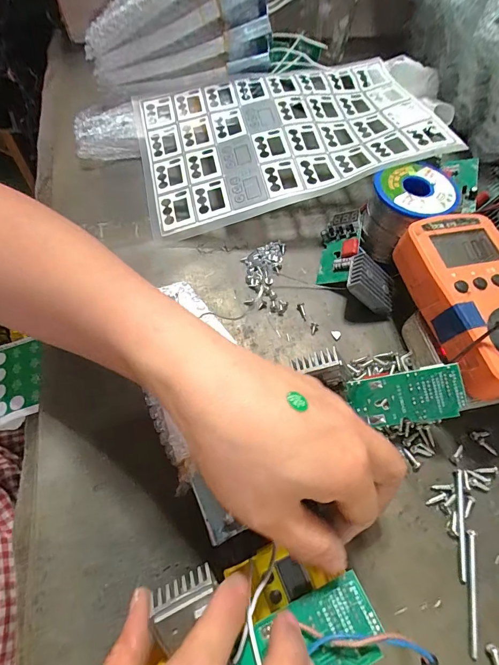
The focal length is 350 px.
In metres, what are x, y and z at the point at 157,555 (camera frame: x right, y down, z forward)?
(-0.054, 0.131, 0.207)

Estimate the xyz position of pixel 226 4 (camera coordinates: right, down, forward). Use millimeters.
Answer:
(-21, -297, 318)

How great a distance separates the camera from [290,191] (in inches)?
11.64

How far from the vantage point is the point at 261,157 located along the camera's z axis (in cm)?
31.6

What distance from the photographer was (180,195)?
317mm

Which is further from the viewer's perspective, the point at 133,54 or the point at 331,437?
the point at 133,54

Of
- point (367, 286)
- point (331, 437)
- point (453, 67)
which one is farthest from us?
point (453, 67)

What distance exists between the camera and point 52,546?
204mm

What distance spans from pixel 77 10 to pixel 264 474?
511 mm

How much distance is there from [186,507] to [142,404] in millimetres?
71

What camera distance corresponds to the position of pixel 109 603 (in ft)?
0.64

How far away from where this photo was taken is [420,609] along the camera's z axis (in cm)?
20.0

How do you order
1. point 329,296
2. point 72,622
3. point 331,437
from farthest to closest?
point 329,296 → point 72,622 → point 331,437

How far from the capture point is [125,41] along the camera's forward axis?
343mm

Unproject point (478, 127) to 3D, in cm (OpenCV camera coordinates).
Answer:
(25.8, -23.0, 39.6)

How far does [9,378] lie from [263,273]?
209 mm

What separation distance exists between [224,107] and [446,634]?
44.0 centimetres

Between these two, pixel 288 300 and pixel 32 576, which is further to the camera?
pixel 288 300

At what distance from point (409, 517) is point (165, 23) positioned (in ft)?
1.47

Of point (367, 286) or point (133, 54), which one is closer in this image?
point (367, 286)

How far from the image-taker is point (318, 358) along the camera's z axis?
0.22m

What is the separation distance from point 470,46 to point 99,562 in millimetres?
544

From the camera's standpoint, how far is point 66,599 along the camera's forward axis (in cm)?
19.3
